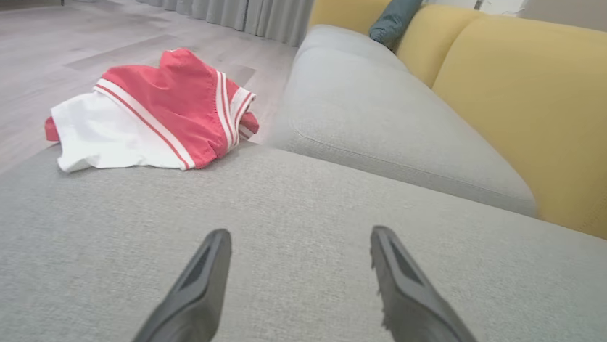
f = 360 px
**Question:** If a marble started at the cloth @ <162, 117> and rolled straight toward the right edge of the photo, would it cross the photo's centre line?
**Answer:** yes

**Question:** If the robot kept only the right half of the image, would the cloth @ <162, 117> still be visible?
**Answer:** no

